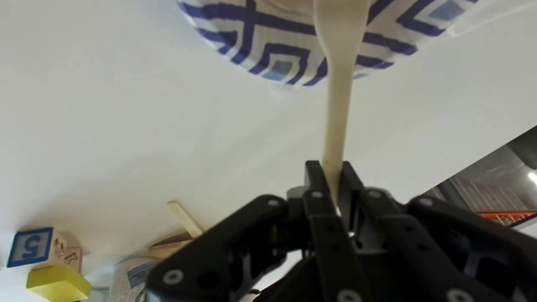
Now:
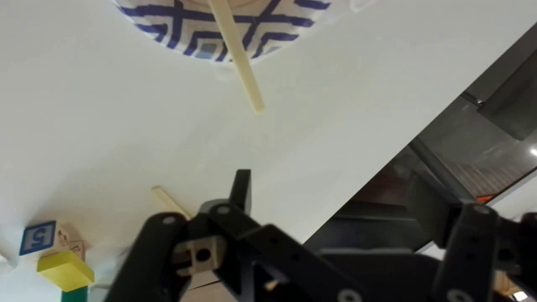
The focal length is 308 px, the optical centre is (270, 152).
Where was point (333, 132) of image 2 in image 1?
[378, 161]
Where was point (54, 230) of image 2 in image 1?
[51, 239]
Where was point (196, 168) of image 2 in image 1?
[222, 186]
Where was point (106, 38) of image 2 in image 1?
[149, 36]
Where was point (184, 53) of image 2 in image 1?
[250, 70]
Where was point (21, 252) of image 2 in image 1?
[9, 263]
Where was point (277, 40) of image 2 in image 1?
[365, 66]
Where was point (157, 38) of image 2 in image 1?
[221, 50]
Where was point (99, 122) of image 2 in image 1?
[122, 131]
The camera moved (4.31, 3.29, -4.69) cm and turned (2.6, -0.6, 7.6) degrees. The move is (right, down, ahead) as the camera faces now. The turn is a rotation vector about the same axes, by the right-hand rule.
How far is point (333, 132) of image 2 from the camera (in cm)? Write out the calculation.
Same point in image 1: (378, 161)
Lens distortion: small
With the camera's turn undone = (378, 161) rotated by (-2.6, 0.6, -7.6) degrees = (383, 160)
Shift in x = 383 - 333 = 50 px
Pixels from centre = 383 - 270 = 113 px
Depth = (focal length * move right - pixels from centre * move ahead) / shift = (308 * 4.31 - 113 * (-4.69)) / 50 = (1327.48 - (-529.97)) / 50 = 1857.45 / 50 = 37.1 cm
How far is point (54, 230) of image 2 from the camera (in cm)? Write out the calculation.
Same point in image 1: (51, 239)
Lens distortion: small
With the camera's turn undone = (51, 239) rotated by (-2.6, 0.6, -7.6) degrees = (67, 282)
Shift in y = 282 - 230 = 52 px
Pixels from centre = 282 - 152 = 130 px
Depth = (focal length * move down - pixels from centre * move ahead) / shift = (308 * 3.29 - 130 * (-4.69)) / 52 = (1013.32 - (-609.7)) / 52 = 1623.02 / 52 = 31.2 cm
